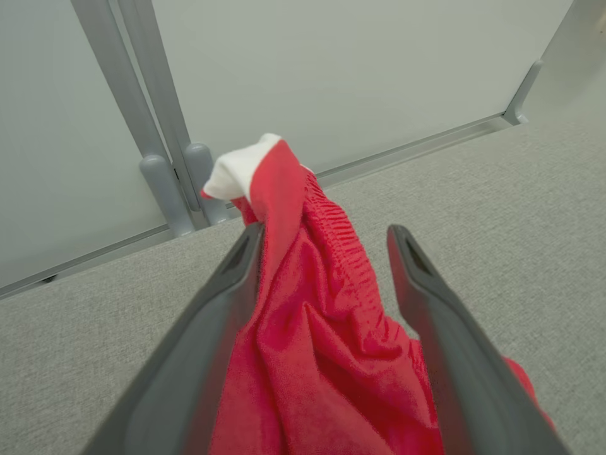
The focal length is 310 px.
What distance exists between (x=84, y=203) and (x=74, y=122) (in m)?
0.139

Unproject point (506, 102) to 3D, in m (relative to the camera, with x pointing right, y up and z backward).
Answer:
(0.630, 0.387, -0.902)

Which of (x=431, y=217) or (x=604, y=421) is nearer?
(x=604, y=421)

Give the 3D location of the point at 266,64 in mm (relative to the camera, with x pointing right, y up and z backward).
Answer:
(-55, 248, -460)

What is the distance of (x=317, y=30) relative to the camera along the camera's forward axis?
17.93 inches

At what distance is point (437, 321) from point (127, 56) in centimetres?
45.0

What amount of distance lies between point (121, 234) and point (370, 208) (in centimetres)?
48.1

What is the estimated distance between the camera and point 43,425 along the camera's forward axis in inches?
6.33

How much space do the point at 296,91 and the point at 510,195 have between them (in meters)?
0.376

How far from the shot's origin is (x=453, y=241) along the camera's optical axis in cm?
24.4

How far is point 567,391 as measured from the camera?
17.2 centimetres

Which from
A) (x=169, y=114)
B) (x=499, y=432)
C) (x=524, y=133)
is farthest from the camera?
(x=169, y=114)

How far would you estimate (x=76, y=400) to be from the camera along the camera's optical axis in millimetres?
169

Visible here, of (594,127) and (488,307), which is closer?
(488,307)

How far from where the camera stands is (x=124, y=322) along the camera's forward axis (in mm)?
201

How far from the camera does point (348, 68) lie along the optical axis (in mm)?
534

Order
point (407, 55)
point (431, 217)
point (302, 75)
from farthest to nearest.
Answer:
point (407, 55), point (302, 75), point (431, 217)

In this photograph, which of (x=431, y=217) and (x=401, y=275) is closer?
(x=401, y=275)

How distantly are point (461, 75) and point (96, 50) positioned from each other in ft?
2.383

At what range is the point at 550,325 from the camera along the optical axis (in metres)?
0.197

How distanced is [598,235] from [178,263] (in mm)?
354

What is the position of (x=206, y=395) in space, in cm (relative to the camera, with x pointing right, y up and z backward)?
(-2.0, -3.5, -6.5)

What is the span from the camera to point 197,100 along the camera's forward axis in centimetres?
45.1
